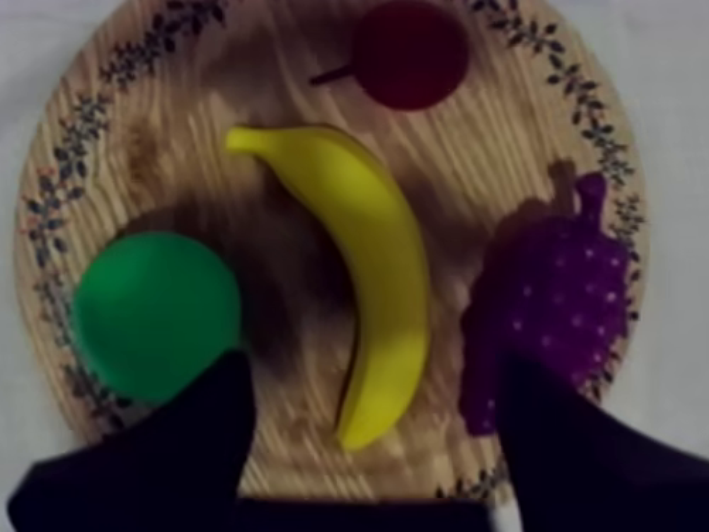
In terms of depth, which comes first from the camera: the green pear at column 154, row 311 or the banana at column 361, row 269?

green pear

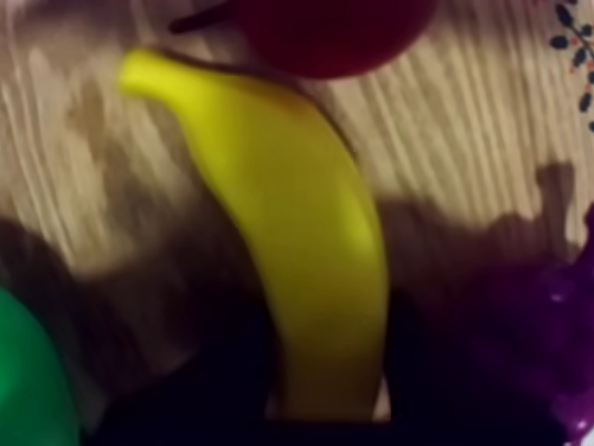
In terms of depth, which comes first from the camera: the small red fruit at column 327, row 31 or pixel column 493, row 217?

small red fruit at column 327, row 31

